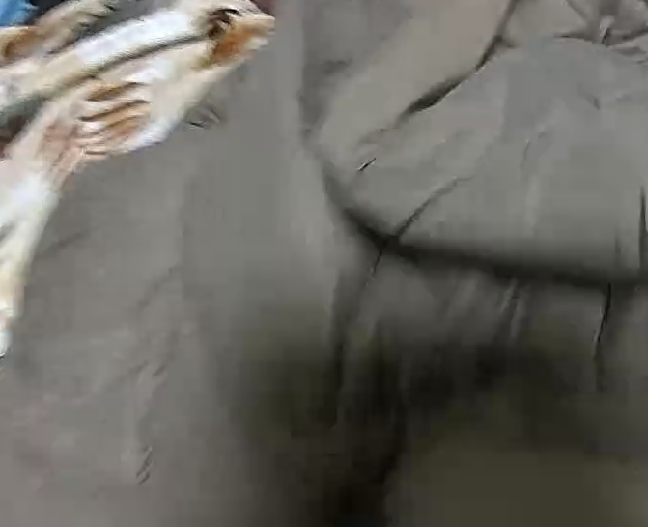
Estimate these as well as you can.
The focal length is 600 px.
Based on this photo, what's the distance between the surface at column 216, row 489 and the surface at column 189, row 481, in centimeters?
0.9 cm
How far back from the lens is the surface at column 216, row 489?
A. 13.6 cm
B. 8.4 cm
A
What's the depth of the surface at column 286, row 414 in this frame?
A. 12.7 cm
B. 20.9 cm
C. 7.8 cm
A
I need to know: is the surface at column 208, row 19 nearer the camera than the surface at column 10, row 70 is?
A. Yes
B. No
A
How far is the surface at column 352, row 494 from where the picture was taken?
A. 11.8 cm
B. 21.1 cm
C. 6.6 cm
A
